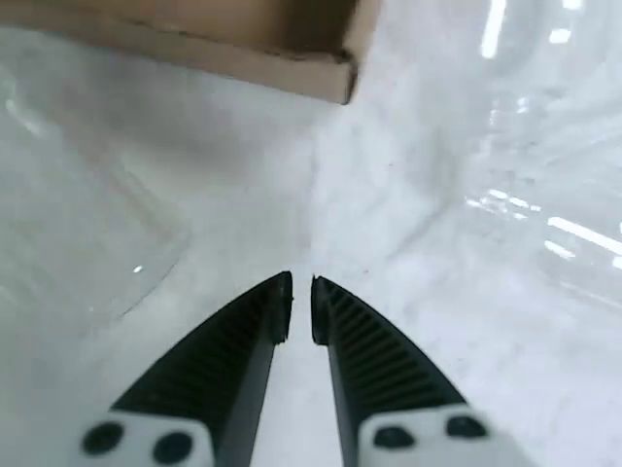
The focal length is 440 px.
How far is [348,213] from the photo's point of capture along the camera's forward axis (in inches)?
5.89

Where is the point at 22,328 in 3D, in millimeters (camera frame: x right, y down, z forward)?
(-108, 35, 161)

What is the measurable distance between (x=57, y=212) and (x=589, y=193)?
180 millimetres

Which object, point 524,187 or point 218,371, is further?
point 524,187

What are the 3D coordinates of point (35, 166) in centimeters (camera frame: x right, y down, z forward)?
(-9.8, -2.3, 15.2)

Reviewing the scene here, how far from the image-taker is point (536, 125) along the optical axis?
0.14 m

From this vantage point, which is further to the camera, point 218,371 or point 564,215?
point 564,215

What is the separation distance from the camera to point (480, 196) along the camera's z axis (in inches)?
5.77

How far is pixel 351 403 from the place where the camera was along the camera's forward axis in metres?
0.09

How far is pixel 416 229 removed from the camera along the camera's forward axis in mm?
149

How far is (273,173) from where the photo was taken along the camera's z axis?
149 millimetres

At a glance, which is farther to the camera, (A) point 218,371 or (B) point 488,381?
(B) point 488,381

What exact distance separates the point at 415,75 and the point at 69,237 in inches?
5.15

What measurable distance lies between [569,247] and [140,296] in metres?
0.15

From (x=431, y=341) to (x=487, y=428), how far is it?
8.0 cm

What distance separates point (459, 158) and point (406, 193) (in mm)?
20

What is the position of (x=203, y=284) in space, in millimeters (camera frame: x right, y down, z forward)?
(-41, 18, 156)

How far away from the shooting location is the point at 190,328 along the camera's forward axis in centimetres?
15.9

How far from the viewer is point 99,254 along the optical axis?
15.6cm

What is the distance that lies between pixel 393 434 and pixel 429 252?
3.32 inches

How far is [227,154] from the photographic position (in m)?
0.15
